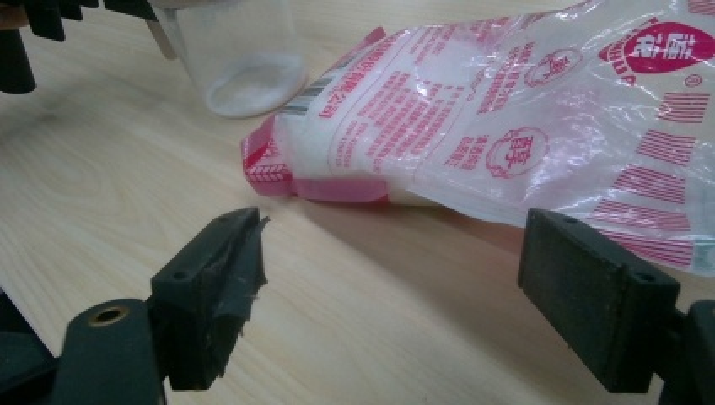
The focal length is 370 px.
depth at the spot at x=494, y=91 ... 14.7 cm
the spot at x=499, y=167 camera depth ... 12.5 cm
more distant of the spot at x=265, y=336 / the spot at x=673, y=358 ... the spot at x=265, y=336
depth to the spot at x=152, y=237 ... 19.5 cm
the spot at x=129, y=127 z-depth ... 26.8 cm
the spot at x=250, y=49 range from camera ... 22.3 cm
